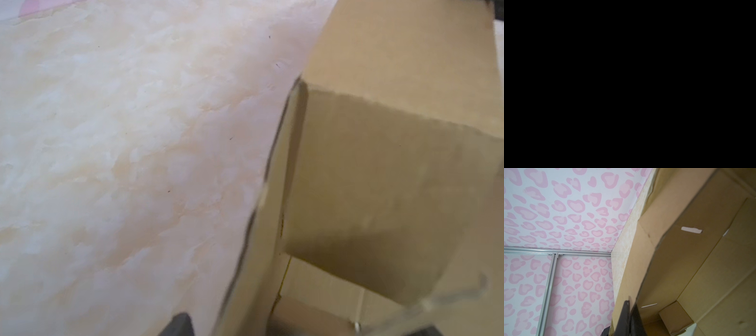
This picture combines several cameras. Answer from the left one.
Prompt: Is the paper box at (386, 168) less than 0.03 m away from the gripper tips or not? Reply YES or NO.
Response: NO

